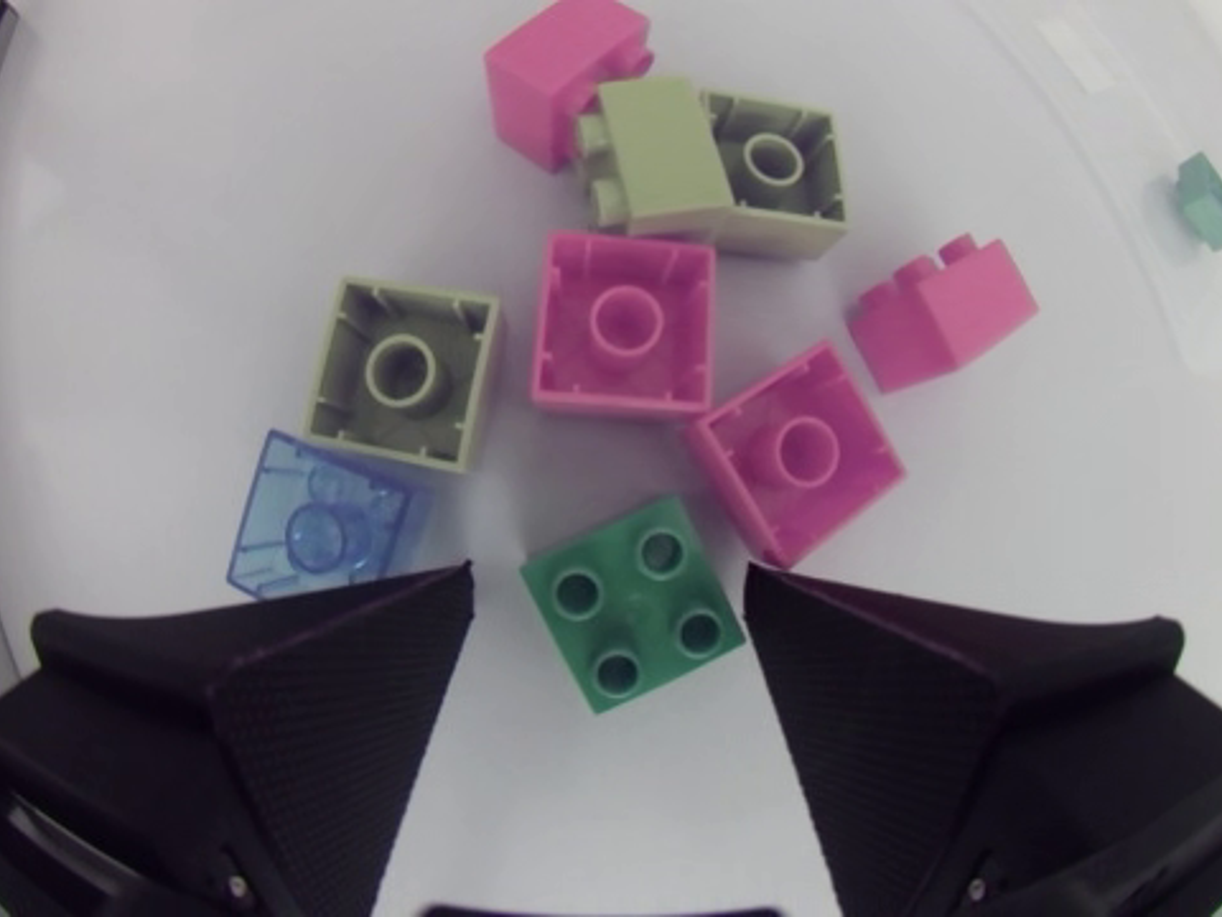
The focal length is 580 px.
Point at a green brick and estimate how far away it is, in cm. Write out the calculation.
Position in the image: (625, 587)
Edge pixels: (556, 641), (710, 568)
Size in the image = √((710 - 556)² + (641 - 568)²) = 170 px
Physical size ≈ 3.1 cm
Distance = focal length · physical size / size in the image = 580 · 3.1 / 170 = 10.6 cm
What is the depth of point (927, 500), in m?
0.126
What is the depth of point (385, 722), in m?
0.071
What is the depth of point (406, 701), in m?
0.078
